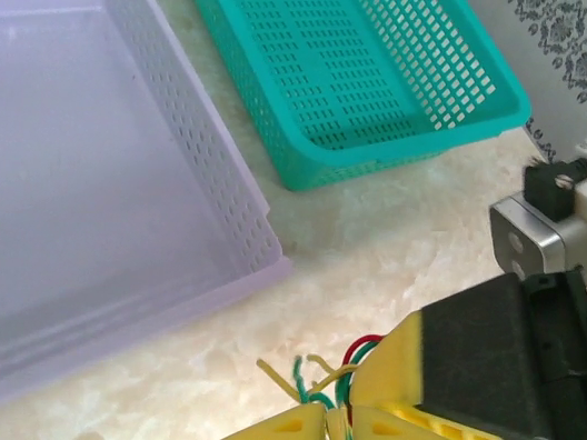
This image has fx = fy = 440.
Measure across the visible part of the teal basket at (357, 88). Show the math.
Real size ≈ 25.0 cm
Edge pixels: (241, 97), (486, 33)
Size in pixels = √((486 − 241)² + (97 − 33)²) = 253 px
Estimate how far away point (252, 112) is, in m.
0.40
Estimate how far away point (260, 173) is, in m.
0.40
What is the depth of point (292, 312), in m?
0.36
